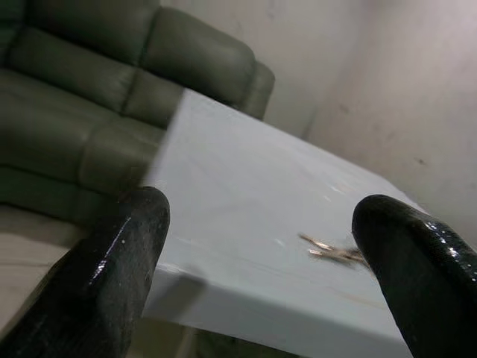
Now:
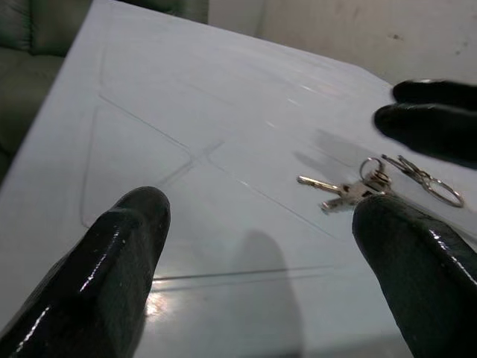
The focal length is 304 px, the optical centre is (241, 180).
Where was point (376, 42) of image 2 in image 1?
[403, 162]
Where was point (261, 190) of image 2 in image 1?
[271, 231]
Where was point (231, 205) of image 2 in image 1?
[250, 232]
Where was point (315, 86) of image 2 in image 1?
[336, 185]
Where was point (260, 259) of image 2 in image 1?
[259, 260]
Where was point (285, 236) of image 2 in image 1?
[278, 256]
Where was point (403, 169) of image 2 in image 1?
hidden
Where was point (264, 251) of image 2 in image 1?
[263, 258]
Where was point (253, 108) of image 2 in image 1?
[280, 186]
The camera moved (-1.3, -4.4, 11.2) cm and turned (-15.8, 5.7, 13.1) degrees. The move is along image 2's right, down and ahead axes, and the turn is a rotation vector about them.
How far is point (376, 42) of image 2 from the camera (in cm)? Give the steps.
Match in image 1: (403, 162)
Lens distortion: small
With the camera's turn undone = (403, 162) rotated by (15.8, -5.7, -13.1) degrees = (358, 43)
Parallax in x = 358 - 376 = -18 px
Pixels from centre = 358 - 241 = 117 px
Depth = (focal length × move right - pixels from centre × move ahead) / parallax = (304 × (-1.3) - 117 × 11.2) / (-18) = (-395.2 - 1310.4) / (-18) = -1705.6 / (-18) = 94.8 cm
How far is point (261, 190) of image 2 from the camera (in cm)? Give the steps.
Match in image 1: (271, 231)
Lens distortion: small
With the camera's turn undone = (271, 231) rotated by (15.8, -5.7, -13.1) degrees = (242, 143)
Parallax in y = 143 - 190 = -47 px
Pixels from centre = 143 - 180 = -37 px
Depth = (focal length × move down - pixels from centre × move ahead) / parallax = (304 × (-4.4) - (-37) × 11.2) / (-47) = (-1337.6 - (-414.4)) / (-47) = -923.2 / (-47) = 19.6 cm
